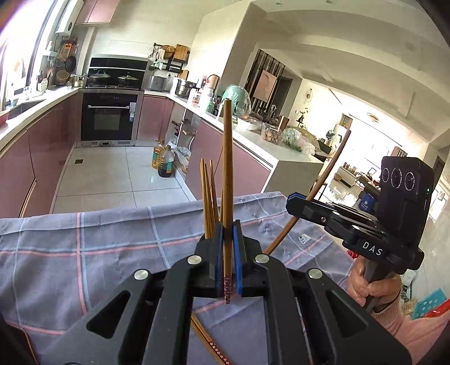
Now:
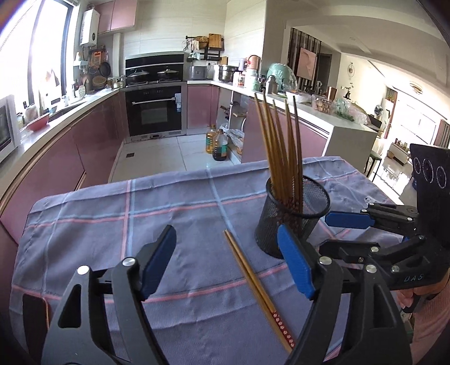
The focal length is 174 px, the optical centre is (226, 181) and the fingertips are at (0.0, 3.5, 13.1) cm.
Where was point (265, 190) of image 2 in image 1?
[201, 232]
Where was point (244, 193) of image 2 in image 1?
[182, 235]
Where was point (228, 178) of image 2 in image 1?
[168, 218]
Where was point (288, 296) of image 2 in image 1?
[223, 328]
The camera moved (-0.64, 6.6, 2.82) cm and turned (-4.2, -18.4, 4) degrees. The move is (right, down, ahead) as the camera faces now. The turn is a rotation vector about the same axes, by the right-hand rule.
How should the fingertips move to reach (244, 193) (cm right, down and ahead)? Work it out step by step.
In image 1: (182, 235)
Lens distortion: too large to triangulate
Depth by eye ≈ 33.7 cm
Right of the camera = (x − centre x) × depth / focal length = (244 − 226) × 33.7 / 174 = 3.5 cm
Down from the camera = (y − centre y) × depth / focal length = (193 − 181) × 33.7 / 174 = 2.3 cm
From the fingertips = (right, down, depth) − fingertips = (3.5, 2.3, 33.7) − (0.0, 3.5, 13.1) = (3.5, -1.2, 20.6) cm
Between the fingers? no
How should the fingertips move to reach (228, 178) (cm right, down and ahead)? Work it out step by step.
In image 1: (168, 218)
Lens distortion: too large to triangulate
Depth by eye ≈ 36.2 cm
Right of the camera = (x − centre x) × depth / focal length = (228 − 226) × 36.2 / 174 = 0.4 cm
Down from the camera = (y − centre y) × depth / focal length = (178 − 181) × 36.2 / 174 = -0.6 cm
From the fingertips = (right, down, depth) − fingertips = (0.4, -0.6, 36.2) − (0.0, 3.5, 13.1) = (0.4, -4.1, 23.1) cm
Between the fingers? no
